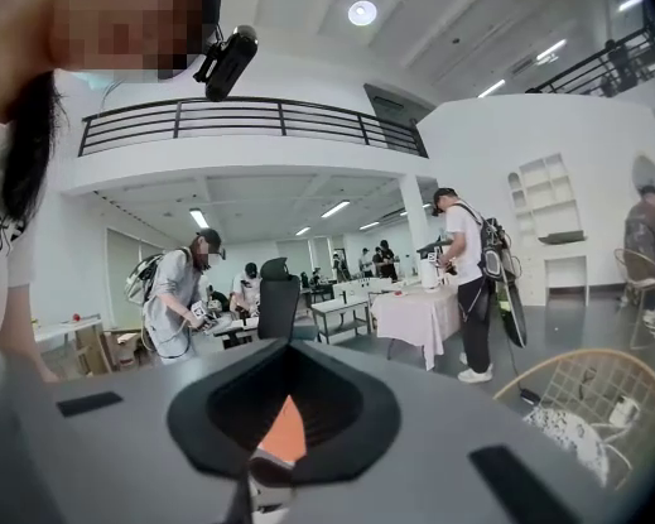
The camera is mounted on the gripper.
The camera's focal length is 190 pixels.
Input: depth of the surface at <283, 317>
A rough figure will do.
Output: 127 centimetres
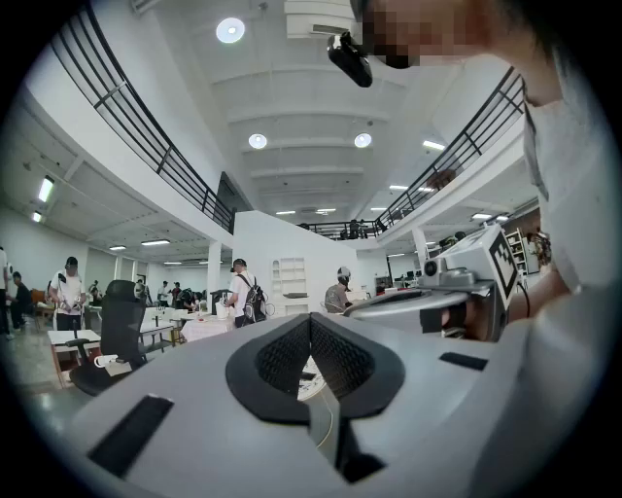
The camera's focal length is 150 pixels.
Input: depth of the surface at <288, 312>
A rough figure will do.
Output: 367 centimetres
